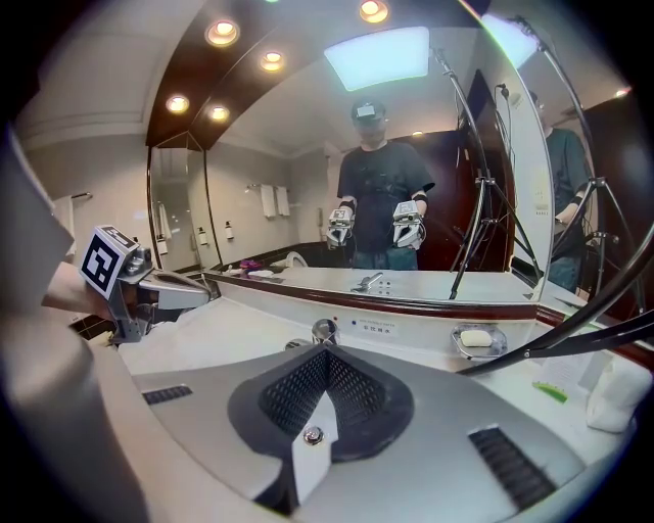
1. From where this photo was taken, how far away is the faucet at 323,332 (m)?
It's 0.281 m away.
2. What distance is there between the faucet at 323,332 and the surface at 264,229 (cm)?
I get 167.2 cm.
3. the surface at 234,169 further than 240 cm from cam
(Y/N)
N
